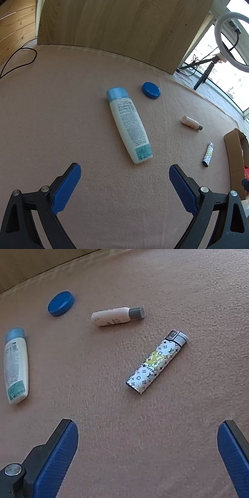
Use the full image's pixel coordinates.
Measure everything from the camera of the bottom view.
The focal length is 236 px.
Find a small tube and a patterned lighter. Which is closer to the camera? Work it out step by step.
Small tube: at (117, 317), depth ≈ 30.3 cm
Patterned lighter: at (157, 362), depth ≈ 25.1 cm
Depths: 25.1 < 30.3
Closer: patterned lighter
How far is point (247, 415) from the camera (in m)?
0.200
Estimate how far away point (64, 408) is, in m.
0.276
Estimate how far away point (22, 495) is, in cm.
6.1
